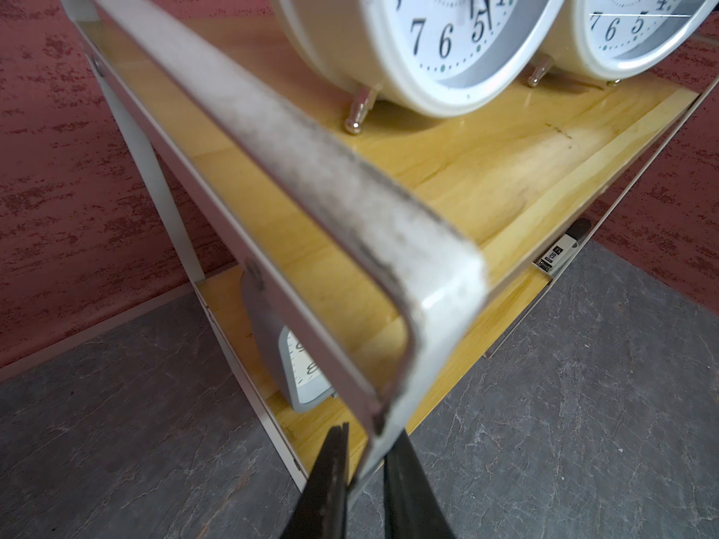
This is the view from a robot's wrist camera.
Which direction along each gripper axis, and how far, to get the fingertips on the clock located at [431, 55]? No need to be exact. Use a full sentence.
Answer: The TCP reaches the clock located at [431, 55] after a tool-frame translation of 0.02 m to the right, 0.10 m up and 0.04 m forward.
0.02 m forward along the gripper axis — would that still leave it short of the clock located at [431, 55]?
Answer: yes
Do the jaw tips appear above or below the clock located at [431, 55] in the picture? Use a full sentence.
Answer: The jaw tips appear below the clock located at [431, 55] in the picture.
